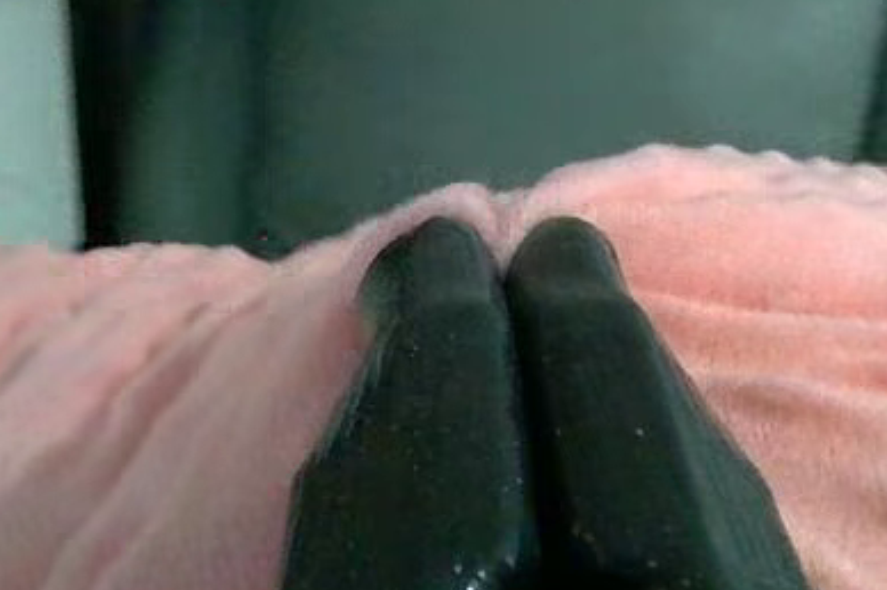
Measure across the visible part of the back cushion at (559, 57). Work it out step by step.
True size ≈ 54.4 cm
Endpoints: (268, 57), (876, 57)
Size in pixels = 876 - 268 = 608 px
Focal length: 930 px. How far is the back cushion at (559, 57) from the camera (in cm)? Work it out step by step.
Depth = focal length × true size / size in pixels = 930 × 54.4 / 608 = 83.2 cm
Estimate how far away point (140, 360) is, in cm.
17.6
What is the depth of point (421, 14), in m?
0.812
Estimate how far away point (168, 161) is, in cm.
90.3
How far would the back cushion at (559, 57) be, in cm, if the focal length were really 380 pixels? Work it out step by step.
Depth = focal length × true size / size in pixels = 380 × 54.4 / 608 = 34.0 cm
